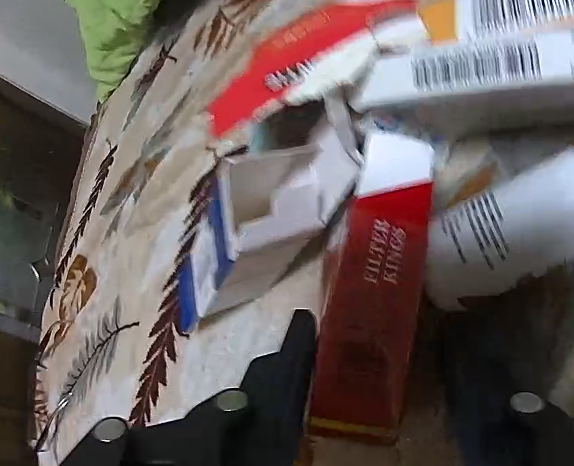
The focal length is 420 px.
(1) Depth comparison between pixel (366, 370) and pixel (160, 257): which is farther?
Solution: Pixel (160, 257) is more distant.
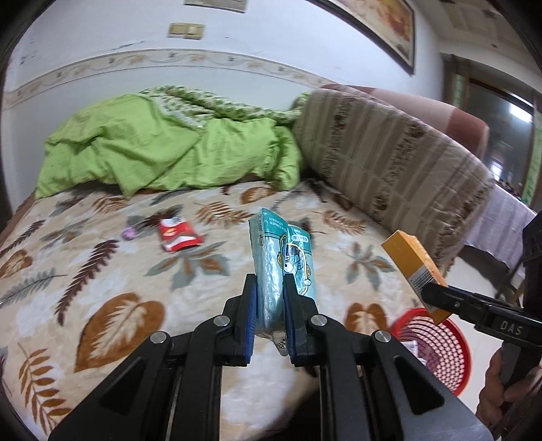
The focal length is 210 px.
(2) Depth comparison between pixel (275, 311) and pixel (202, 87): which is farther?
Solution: Pixel (202, 87) is more distant.
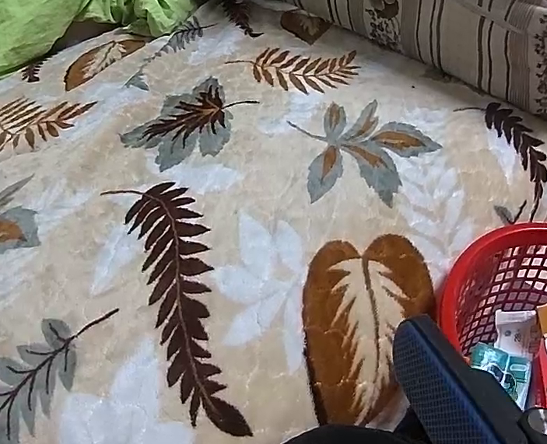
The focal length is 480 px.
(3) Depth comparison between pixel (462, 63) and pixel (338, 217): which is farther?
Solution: Pixel (462, 63) is more distant.
